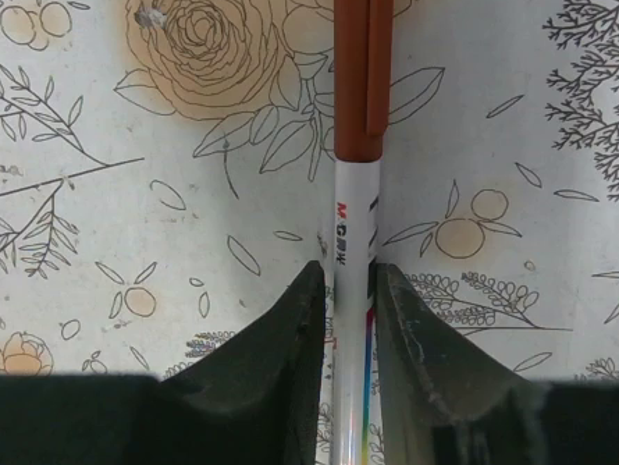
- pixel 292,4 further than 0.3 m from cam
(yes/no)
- no
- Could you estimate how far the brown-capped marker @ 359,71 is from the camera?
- 0.124 m
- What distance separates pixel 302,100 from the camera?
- 0.140 m
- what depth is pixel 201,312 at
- 0.168 m
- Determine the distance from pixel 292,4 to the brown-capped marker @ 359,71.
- 0.024 m
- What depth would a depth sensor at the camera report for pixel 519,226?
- 0.139 m
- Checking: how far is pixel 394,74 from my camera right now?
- 0.133 m
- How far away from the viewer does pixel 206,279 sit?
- 0.164 m
